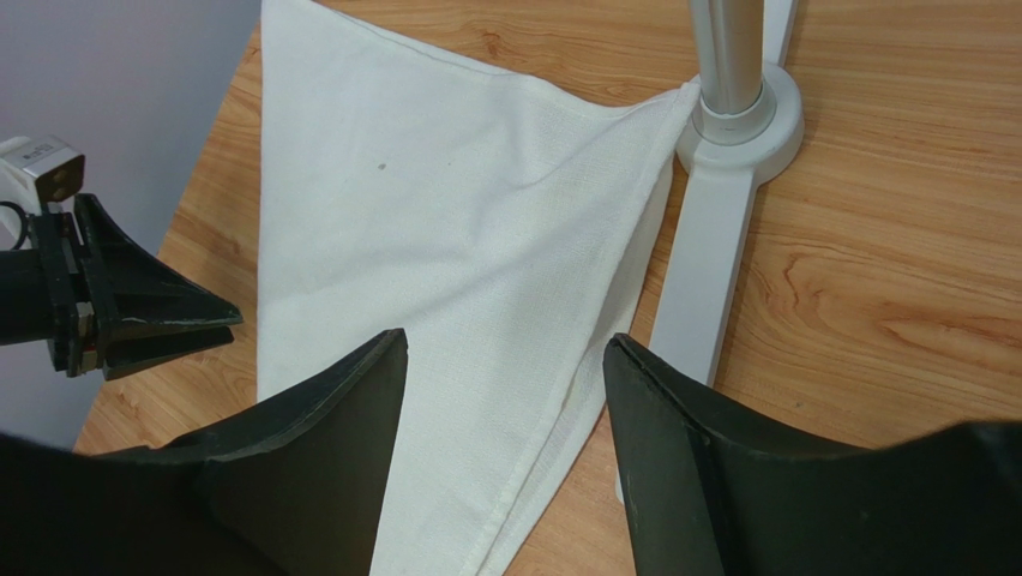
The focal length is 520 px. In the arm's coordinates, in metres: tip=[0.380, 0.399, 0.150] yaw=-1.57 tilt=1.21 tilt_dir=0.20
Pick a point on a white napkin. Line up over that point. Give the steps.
White napkin: at (467, 189)
Going straight down, the gripper lands at: (626, 383)
Offset right in the image ≈ -0.092 m
Offset up in the image ≈ 0.125 m
Image right, in the arm's axes = (cos(yaw), sin(yaw)) = (cos(-1.57), sin(-1.57)) = (0.001, -1.000)
Image up, in the arm's axes = (-sin(yaw), cos(yaw)) = (1.000, 0.001)
Move = offset right × image right + offset up × image up = -0.092 × (0.001, -1.000) + 0.125 × (1.000, 0.001) = (0.125, 0.092) m
Target = tip + move = (0.380, 0.399) + (0.125, 0.092) = (0.505, 0.491) m
Length of the move = √(0.125² + 0.092²) = 0.155 m
Lined up before moving (within 0.02 m)? 0.155 ≥ 0.02, so no
